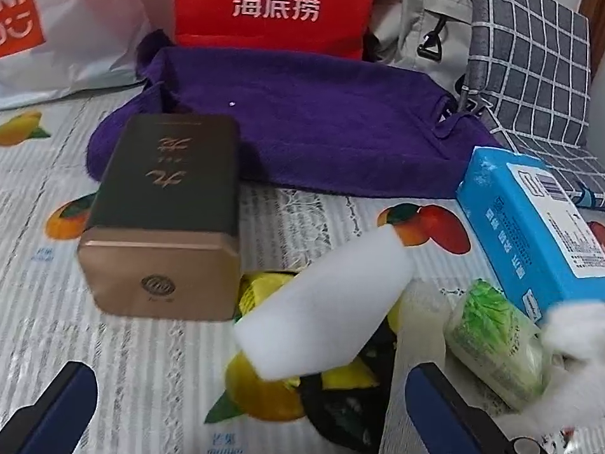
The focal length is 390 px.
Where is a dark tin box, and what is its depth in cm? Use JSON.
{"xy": [164, 215], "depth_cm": 18.5}
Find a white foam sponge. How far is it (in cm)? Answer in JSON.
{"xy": [322, 316], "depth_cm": 14.3}
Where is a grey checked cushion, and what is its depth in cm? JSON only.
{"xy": [532, 68], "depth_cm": 36.0}
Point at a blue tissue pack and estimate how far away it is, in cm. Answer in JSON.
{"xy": [539, 229], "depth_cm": 21.4}
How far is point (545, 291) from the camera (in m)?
0.201
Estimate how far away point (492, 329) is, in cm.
19.6
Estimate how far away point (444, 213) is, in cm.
30.0
